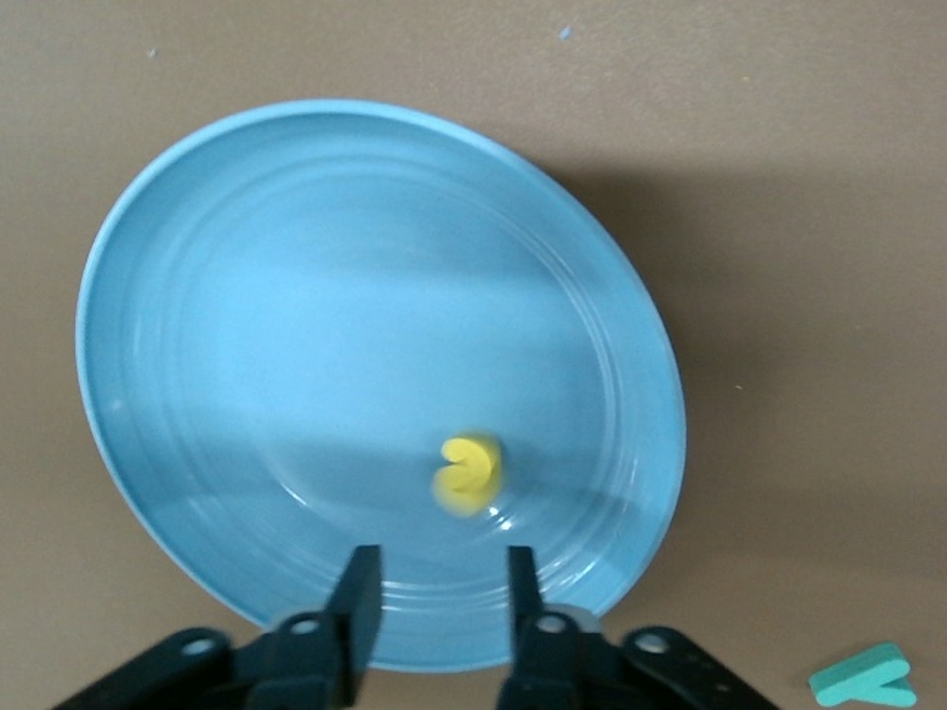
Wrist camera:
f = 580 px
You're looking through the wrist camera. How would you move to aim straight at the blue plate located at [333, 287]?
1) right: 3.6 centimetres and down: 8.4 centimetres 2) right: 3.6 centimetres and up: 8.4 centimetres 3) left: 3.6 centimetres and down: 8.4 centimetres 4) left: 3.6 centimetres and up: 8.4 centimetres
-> 4) left: 3.6 centimetres and up: 8.4 centimetres
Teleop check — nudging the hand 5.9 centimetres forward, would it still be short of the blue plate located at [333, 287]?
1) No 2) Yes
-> 1) No
